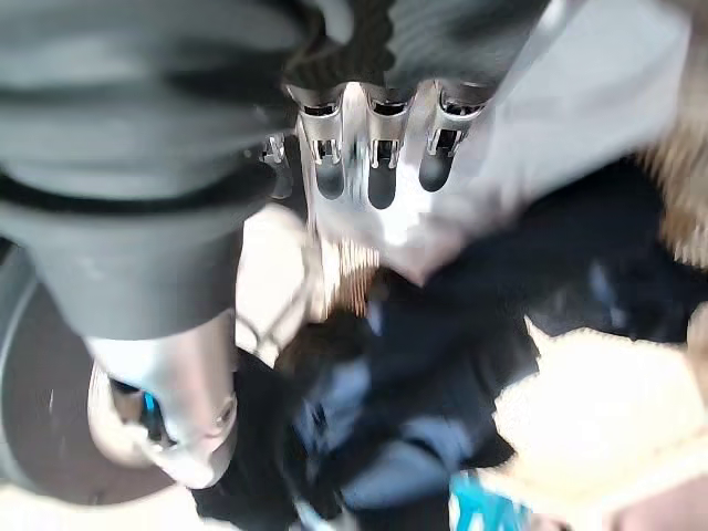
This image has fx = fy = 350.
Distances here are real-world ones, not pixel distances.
<question>Could you work out the distance between the point at (x=679, y=72) and the point at (x=222, y=280)? Use a full sentence.</question>
<answer>The point at (x=679, y=72) and the point at (x=222, y=280) sit about 230mm from each other.</answer>
<question>Could you work out the distance between the point at (x=642, y=107) and the point at (x=667, y=61)? Use a full sentence.</question>
<answer>The point at (x=642, y=107) and the point at (x=667, y=61) sit about 21mm from each other.</answer>
<question>Could you work out the distance between the point at (x=135, y=248) and the point at (x=401, y=111)? Use a full sentence.</question>
<answer>The point at (x=135, y=248) and the point at (x=401, y=111) sit about 96mm from each other.</answer>
<question>Out of the point at (x=135, y=248) and the point at (x=227, y=299), which one is the farther away? Use a full sentence.</question>
<answer>In terms of distance to the camera, between the point at (x=135, y=248) and the point at (x=227, y=299) the larger belongs to the point at (x=227, y=299).</answer>
<question>Which sits further from the lens, the point at (x=667, y=61) or the point at (x=222, y=280)? Use a full sentence.</question>
<answer>Comparing the point at (x=222, y=280) with the point at (x=667, y=61), the object at greater depth is the point at (x=667, y=61).</answer>
<question>Is the point at (x=679, y=72) less than 100mm from the camera? True or false?</question>
<answer>false</answer>
<question>What's the range from the camera to the point at (x=642, y=107)? Use a full sentence.</question>
<answer>From the viewpoint of this photo, the point at (x=642, y=107) is 173mm away.</answer>
